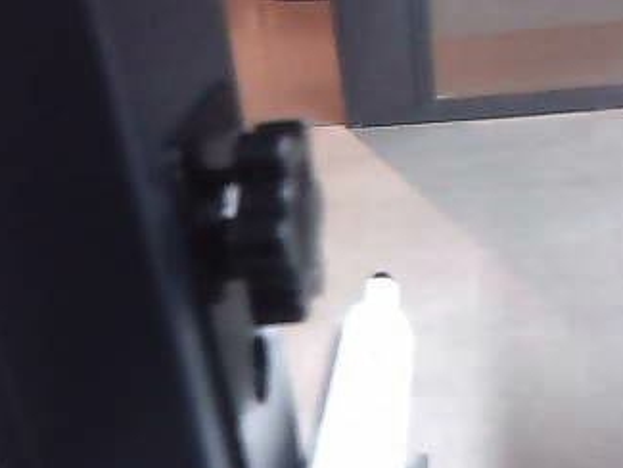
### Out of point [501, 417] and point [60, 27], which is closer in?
point [60, 27]

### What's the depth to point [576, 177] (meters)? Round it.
2.4

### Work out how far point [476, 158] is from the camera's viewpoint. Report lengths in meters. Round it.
2.6

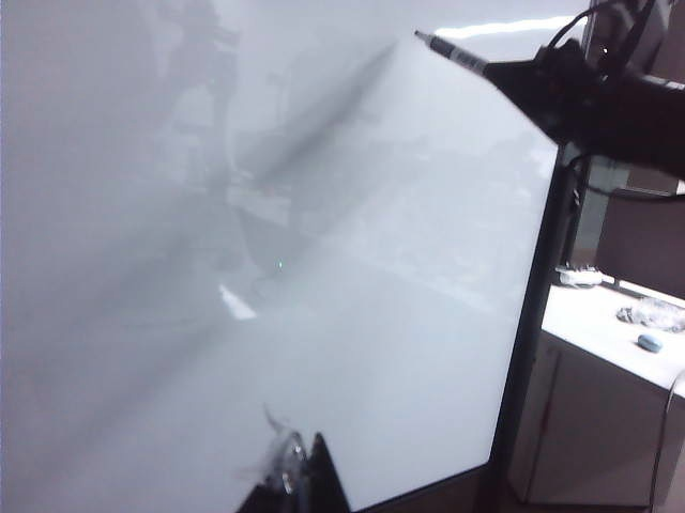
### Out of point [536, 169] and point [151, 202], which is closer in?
point [151, 202]

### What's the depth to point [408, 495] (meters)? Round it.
0.7

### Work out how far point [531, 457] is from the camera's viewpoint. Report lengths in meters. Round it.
1.6

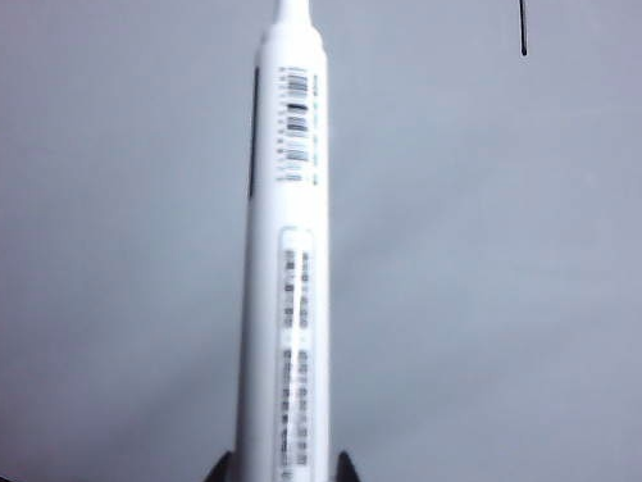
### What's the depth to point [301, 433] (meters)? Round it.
0.1

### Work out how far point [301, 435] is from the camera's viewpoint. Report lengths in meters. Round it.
0.1

